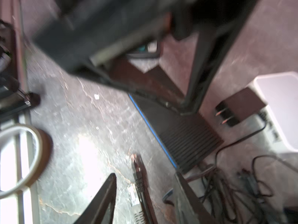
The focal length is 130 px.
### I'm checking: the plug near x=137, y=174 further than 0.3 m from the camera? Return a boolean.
False

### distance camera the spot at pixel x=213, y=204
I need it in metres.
0.16

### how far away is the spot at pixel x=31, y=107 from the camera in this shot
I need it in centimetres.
20

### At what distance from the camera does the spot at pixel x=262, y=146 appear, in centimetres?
18

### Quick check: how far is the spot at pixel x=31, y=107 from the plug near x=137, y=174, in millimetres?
207

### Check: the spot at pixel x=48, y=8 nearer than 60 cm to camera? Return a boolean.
True

